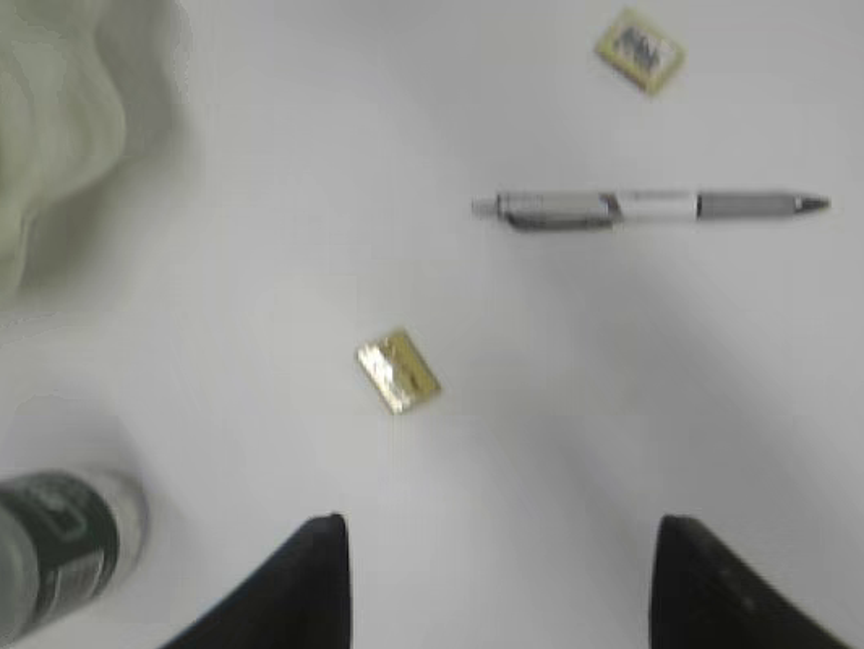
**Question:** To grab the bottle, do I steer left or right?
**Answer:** left

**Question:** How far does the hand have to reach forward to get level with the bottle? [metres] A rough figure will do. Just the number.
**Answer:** 0.13

